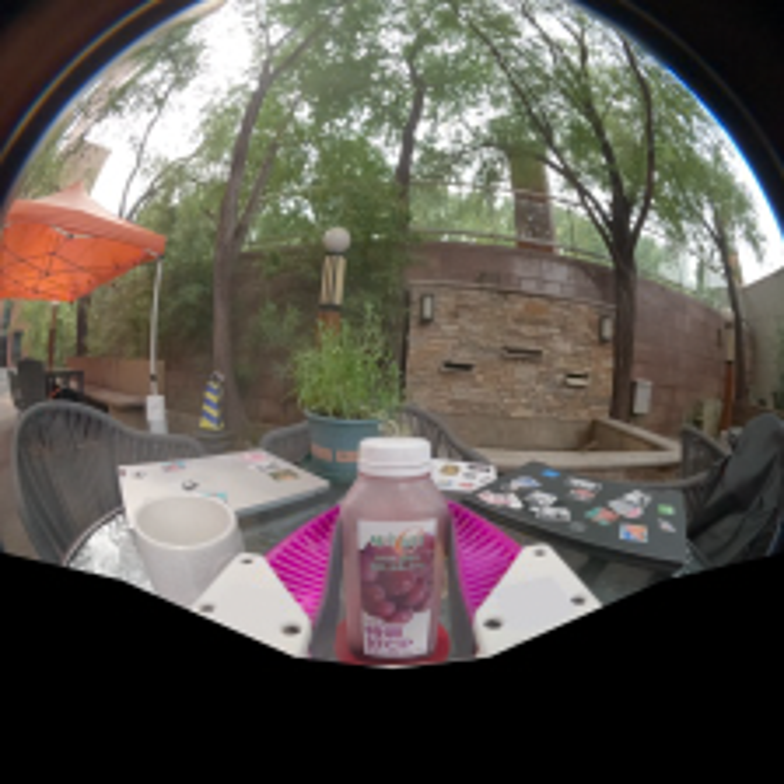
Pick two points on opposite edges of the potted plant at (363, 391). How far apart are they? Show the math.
Physical size ≈ 17.3 cm
Endpoints: (303, 407), (398, 383)
Apparent size = √((398 - 303)² + (407 - 383)²) = 98 px
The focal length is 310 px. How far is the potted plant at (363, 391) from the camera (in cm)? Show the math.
Depth = focal length · physical size / apparent size = 310 · 17.3 / 98 = 54.7 cm
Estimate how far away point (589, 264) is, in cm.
285.6
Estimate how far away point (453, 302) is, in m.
3.02
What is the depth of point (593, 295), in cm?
290.3
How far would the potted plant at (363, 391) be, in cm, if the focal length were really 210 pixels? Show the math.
Depth = focal length · physical size / apparent size = 210 · 17.3 / 98 = 37.1 cm
